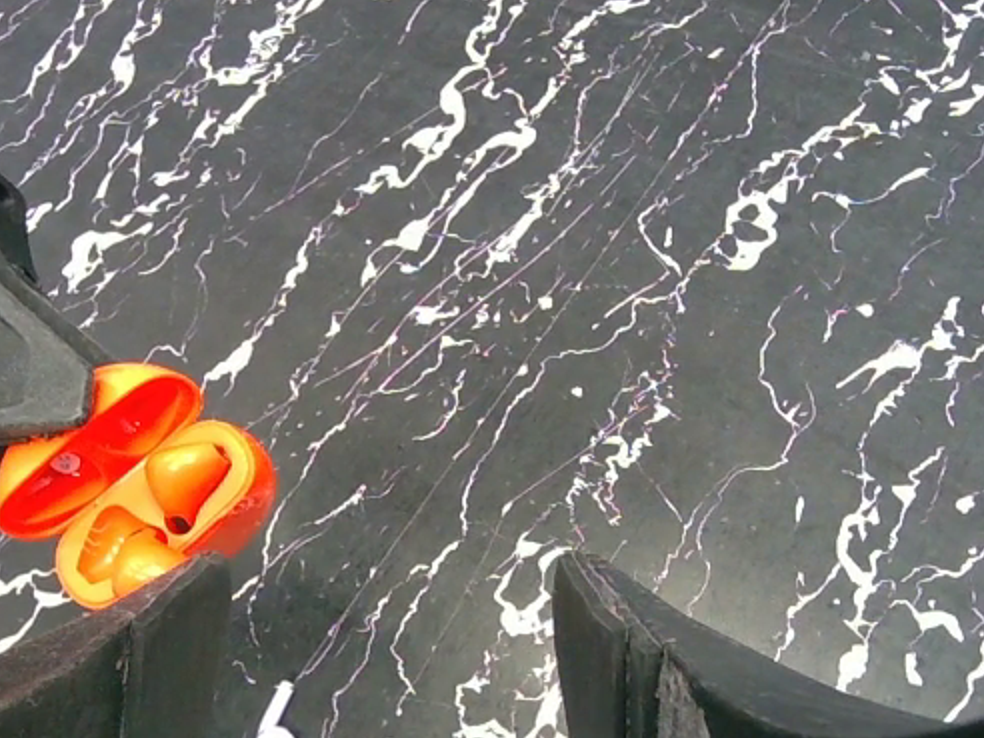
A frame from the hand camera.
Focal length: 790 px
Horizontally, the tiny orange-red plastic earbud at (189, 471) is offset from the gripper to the left.
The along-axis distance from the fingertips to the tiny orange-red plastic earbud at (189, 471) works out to 0.02 m.
